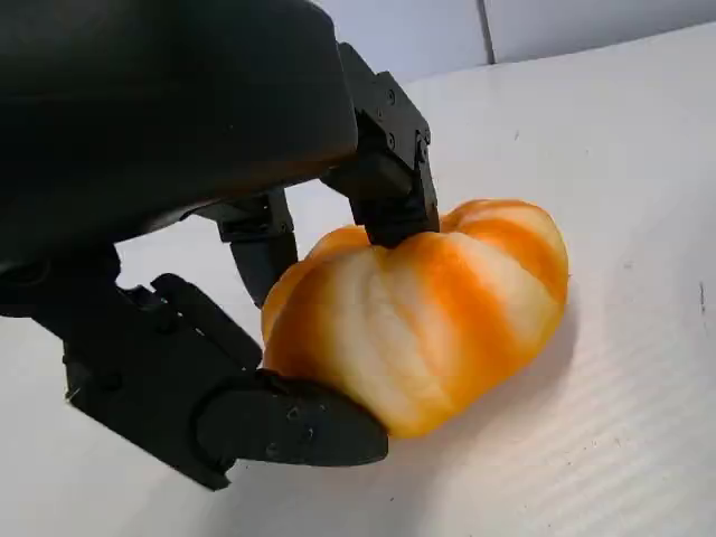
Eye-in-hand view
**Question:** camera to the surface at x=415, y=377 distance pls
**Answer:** 4.4 inches

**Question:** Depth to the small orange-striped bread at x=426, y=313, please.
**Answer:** 4.5 inches

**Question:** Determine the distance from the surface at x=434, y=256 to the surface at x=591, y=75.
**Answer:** 12.4 inches

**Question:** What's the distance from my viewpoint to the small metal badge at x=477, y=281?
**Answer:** I don't see a small metal badge.

